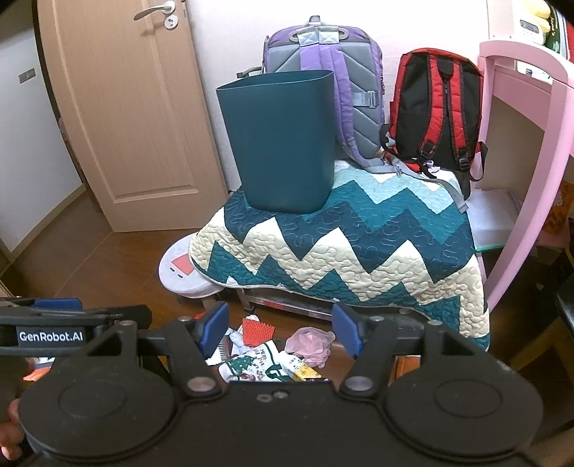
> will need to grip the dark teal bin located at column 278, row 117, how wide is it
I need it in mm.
218 mm
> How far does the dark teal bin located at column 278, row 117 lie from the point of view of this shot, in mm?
443 mm
